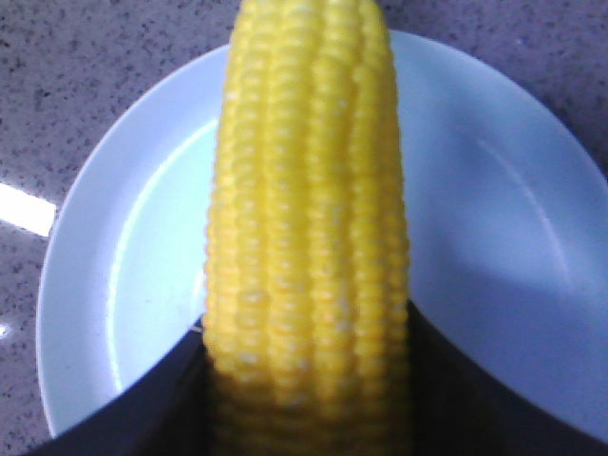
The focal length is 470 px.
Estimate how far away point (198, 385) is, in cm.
8.6
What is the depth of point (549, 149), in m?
0.132
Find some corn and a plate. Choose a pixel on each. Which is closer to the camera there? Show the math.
Corn: at (309, 218), depth ≈ 9.1 cm
Plate: at (503, 238), depth ≈ 14.3 cm
Depths: 9.1 < 14.3
Closer: corn
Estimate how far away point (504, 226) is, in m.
0.143
